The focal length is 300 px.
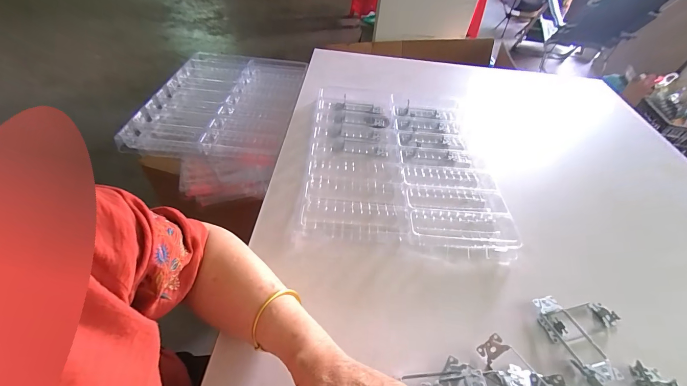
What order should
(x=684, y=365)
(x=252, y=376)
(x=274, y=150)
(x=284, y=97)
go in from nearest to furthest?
(x=252, y=376) < (x=684, y=365) < (x=274, y=150) < (x=284, y=97)

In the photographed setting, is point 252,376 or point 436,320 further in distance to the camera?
point 436,320

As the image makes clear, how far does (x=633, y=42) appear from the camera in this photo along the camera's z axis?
6.206ft

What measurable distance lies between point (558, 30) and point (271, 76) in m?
2.110

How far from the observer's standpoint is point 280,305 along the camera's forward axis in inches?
12.17

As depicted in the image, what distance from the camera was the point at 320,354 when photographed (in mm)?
262

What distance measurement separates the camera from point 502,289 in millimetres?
429

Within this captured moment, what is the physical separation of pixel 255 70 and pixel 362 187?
0.564 metres

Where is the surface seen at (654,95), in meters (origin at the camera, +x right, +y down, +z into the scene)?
(1.773, -0.558, 1.721)

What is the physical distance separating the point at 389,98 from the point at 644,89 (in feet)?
7.141

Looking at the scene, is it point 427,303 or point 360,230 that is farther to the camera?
point 360,230

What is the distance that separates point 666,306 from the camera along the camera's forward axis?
436 mm

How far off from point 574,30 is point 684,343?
2.248 meters

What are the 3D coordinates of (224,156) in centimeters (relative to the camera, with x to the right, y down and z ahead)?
(-25.3, -7.8, 64.2)

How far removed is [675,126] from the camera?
160.8 cm

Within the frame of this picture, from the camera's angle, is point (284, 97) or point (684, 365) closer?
point (684, 365)

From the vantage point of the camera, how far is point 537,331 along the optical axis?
0.391m

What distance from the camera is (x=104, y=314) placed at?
224 mm

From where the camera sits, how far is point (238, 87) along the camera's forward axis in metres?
0.802

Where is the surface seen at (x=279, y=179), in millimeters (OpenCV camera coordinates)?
(-114, -24, 536)

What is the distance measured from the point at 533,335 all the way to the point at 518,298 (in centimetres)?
4.9

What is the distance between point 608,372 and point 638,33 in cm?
242.1

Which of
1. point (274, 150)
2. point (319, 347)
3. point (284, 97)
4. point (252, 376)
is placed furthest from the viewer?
point (284, 97)
